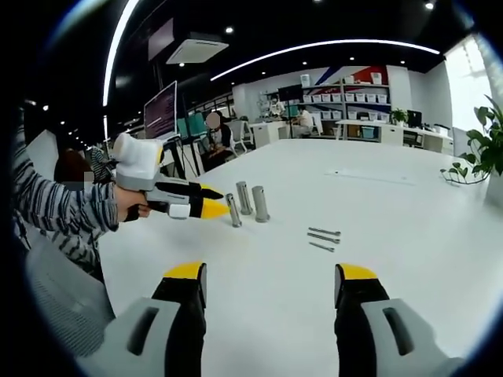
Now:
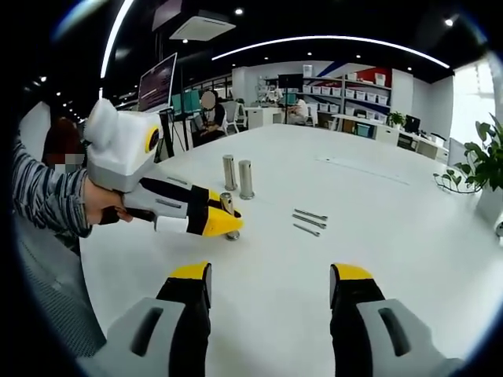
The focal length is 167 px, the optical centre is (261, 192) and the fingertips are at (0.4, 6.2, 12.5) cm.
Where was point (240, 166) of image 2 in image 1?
[253, 192]
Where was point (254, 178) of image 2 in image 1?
[267, 202]
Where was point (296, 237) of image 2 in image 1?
[311, 254]
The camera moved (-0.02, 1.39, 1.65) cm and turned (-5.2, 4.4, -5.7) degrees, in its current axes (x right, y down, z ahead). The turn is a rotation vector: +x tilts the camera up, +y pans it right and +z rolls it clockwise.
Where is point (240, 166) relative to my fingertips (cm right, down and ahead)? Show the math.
In image 1: (253, 192)
Lens distortion: small
With the camera's turn undone = (253, 192) rotated by (5.2, -4.4, 5.7) degrees = (241, 175)
Disparity in y = 175 - 166 = 9 px, too small to triangulate
Depth ~ 25.9 cm
Right of the camera = (x - centre x) * depth / focal length = (240 - 261) * 25.9 / 167 = -3.3 cm
Down from the camera = (y - centre y) * depth / focal length = (166 - 192) * 25.9 / 167 = -4.0 cm
Offset = (right, down, depth) - fingertips = (-3.3, -4.0, 25.9) - (0.4, 6.2, 12.5) = (-3.7, -10.2, 13.4) cm
Would the fingertips close on that exact spot? no
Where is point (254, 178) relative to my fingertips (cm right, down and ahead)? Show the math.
In image 1: (267, 202)
Lens distortion: small
With the camera's turn undone = (267, 202) rotated by (5.2, -4.4, 5.7) degrees = (254, 187)
Disparity in y = 187 - 178 = 9 px, too small to triangulate
Depth ~ 35.4 cm
Right of the camera = (x - centre x) * depth / focal length = (254 - 261) * 35.4 / 167 = -1.5 cm
Down from the camera = (y - centre y) * depth / focal length = (178 - 192) * 35.4 / 167 = -3.0 cm
Offset = (right, down, depth) - fingertips = (-1.5, -3.0, 35.4) - (0.4, 6.2, 12.5) = (-1.9, -9.2, 22.9) cm
Would the fingertips close on that exact spot? no
